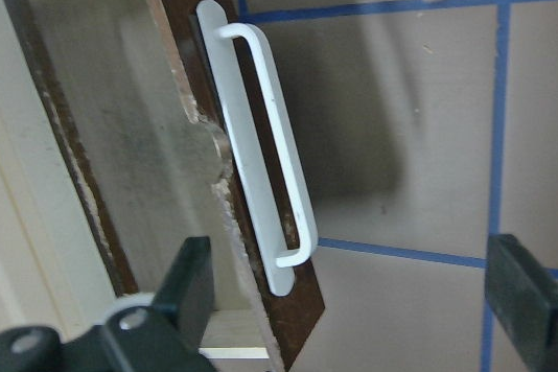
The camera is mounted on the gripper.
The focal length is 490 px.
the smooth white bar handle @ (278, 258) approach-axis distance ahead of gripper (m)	0.15
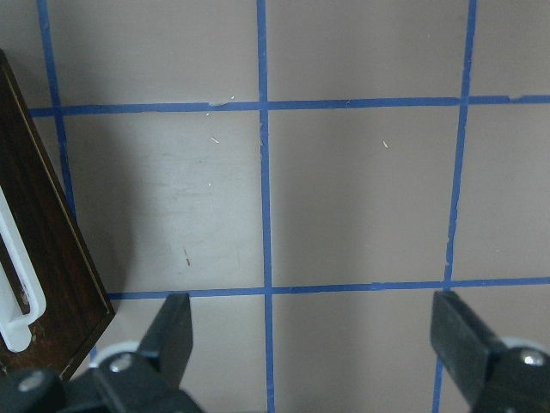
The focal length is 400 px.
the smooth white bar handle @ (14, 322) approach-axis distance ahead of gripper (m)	0.15
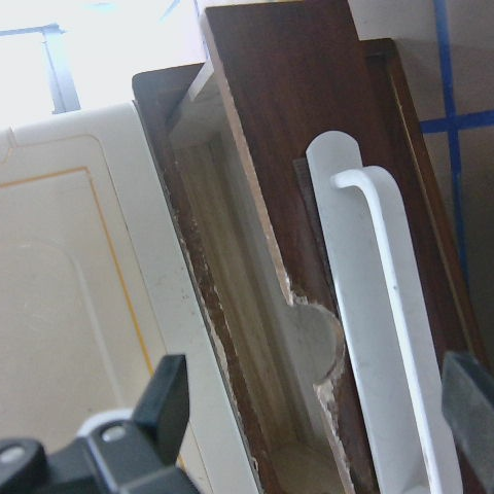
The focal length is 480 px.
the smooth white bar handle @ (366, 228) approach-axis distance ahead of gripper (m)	0.07
